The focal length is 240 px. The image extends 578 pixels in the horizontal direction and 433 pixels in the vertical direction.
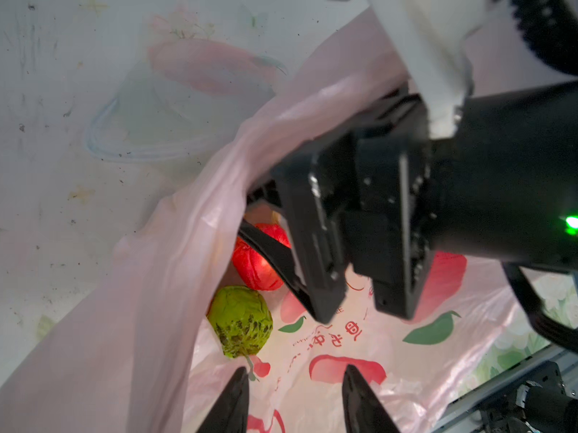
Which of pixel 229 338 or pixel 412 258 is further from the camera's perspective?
pixel 229 338

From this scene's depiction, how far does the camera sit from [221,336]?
0.226 m

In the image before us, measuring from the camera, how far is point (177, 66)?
1.105 feet

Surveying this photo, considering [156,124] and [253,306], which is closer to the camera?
[253,306]

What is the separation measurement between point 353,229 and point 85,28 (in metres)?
0.411

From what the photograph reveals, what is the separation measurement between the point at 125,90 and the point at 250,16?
20.7 centimetres

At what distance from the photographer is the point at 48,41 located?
29.9 centimetres

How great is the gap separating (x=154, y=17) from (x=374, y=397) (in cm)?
44.6

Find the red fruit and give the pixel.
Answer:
[257, 258]

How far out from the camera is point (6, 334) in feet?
0.763

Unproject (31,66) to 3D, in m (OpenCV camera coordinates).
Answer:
(-0.283, -0.154, 0.289)

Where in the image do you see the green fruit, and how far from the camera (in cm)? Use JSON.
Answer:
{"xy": [240, 322], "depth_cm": 22.7}

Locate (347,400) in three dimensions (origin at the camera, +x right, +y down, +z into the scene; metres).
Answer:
(0.020, 0.059, 0.078)

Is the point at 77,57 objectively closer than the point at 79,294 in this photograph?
No

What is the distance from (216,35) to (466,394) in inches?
25.16

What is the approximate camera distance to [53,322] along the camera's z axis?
0.803 ft

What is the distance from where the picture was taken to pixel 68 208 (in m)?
0.270

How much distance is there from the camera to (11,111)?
0.900 feet

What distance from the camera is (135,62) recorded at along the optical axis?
322 millimetres
